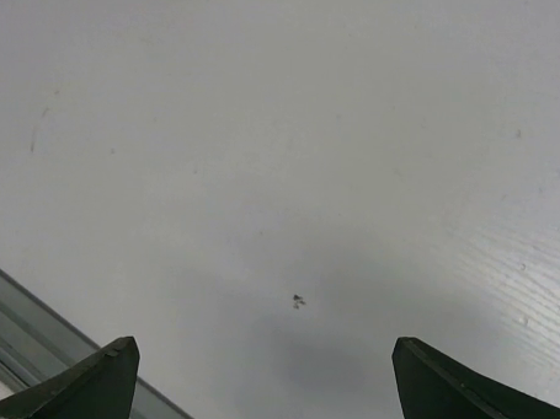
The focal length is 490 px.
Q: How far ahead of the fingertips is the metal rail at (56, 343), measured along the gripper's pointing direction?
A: 0.161 m
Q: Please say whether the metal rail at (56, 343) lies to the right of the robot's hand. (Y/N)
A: N
